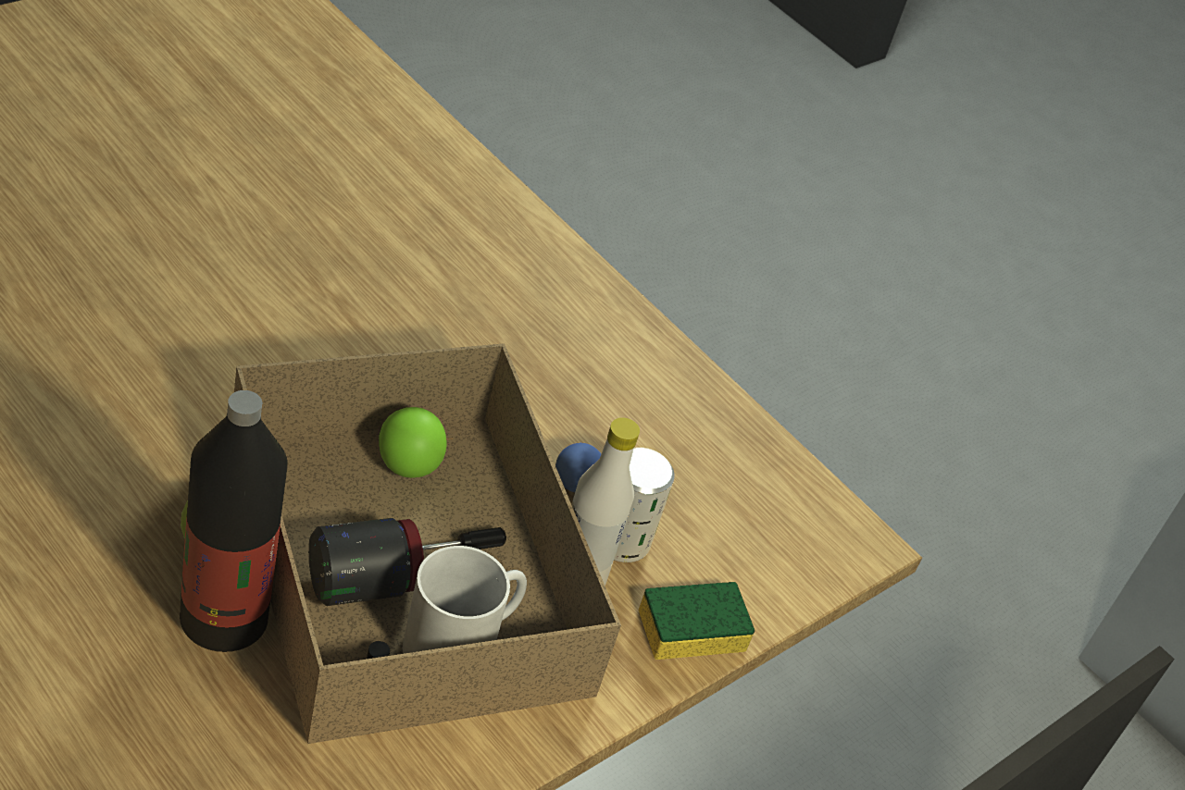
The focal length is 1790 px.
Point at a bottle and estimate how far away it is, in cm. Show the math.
Pixel: (232, 529)
Endpoints: (187, 516), (280, 526)
Size in pixels = sqrt((280 - 187)^2 + (526 - 516)^2) = 94 px
Physical size: about 8.6 cm
Depth = focal length * physical size / size in pixels = 1790 * 8.6 / 94 = 163.8 cm
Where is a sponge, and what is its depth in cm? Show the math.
Pixel: (695, 620)
Endpoints: (644, 624), (749, 615)
Size in pixels = sqrt((749 - 644)^2 + (624 - 615)^2) = 105 px
Physical size: about 11.3 cm
Depth = focal length * physical size / size in pixels = 1790 * 11.3 / 105 = 192.6 cm
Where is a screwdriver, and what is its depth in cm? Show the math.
Pixel: (476, 539)
Endpoints: (423, 547), (506, 536)
Size in pixels = sqrt((506 - 423)^2 + (547 - 536)^2) = 84 px
Physical size: about 9.0 cm
Depth = focal length * physical size / size in pixels = 1790 * 9.0 / 84 = 191.8 cm
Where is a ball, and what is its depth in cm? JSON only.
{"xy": [575, 463], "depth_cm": 199.3}
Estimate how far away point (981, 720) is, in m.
2.938
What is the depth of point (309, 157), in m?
2.362
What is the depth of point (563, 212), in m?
3.661
